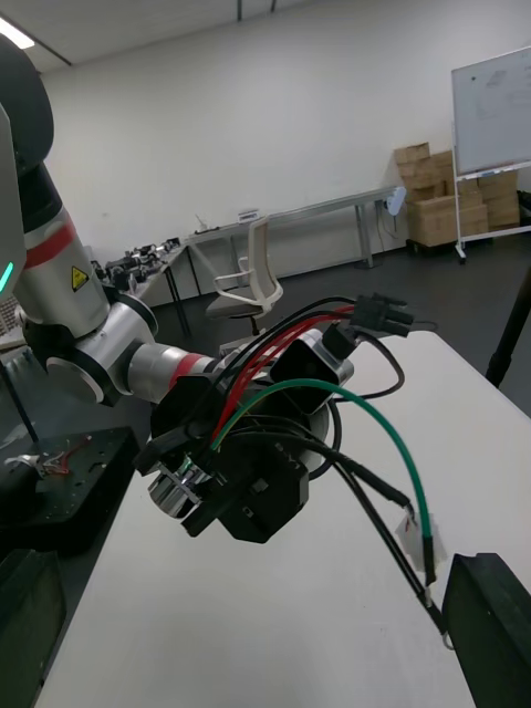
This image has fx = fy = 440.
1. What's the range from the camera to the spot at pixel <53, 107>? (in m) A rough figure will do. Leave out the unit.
4.2
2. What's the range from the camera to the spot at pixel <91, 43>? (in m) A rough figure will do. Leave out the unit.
3.8
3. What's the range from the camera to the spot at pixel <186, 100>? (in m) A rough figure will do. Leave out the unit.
4.2
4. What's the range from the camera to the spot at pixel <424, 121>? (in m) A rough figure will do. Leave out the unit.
4.3
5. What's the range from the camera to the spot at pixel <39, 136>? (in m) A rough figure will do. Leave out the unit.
0.4
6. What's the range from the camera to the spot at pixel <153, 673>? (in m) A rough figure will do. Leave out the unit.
0.5
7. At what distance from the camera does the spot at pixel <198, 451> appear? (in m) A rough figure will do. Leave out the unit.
0.3
